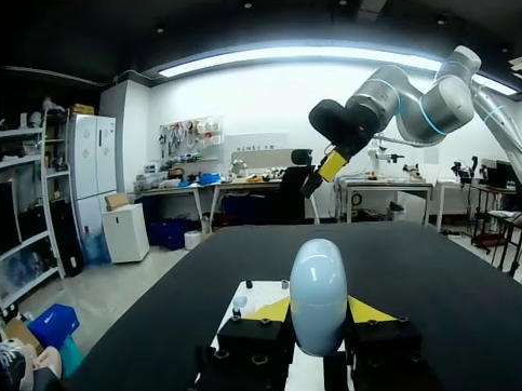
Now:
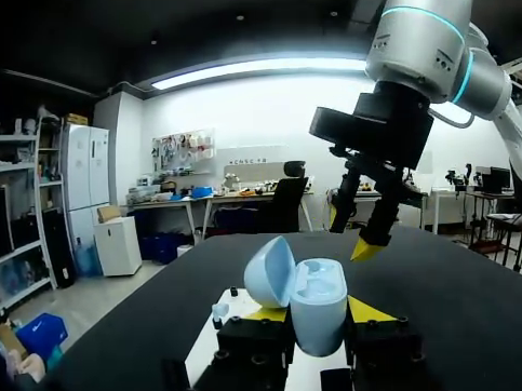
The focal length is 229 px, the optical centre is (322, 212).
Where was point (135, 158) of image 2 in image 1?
[142, 145]
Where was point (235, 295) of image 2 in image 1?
[249, 287]
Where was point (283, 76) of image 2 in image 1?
[291, 63]
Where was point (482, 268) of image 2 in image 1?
[477, 271]
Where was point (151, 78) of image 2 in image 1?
[158, 66]
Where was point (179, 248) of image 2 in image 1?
[187, 234]
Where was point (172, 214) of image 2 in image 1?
[179, 200]
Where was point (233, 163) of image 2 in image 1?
[241, 150]
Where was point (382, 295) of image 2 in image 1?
[379, 289]
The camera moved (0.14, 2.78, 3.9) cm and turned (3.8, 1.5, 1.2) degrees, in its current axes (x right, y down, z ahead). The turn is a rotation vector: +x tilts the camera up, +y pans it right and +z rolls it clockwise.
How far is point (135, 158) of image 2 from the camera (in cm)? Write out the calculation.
In image 1: (142, 145)
Lens distortion: too large to triangulate
Estimated depth ~ 264.7 cm
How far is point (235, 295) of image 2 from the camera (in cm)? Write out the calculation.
In image 1: (249, 287)
Lens distortion: too large to triangulate
Estimated depth ~ 29.5 cm
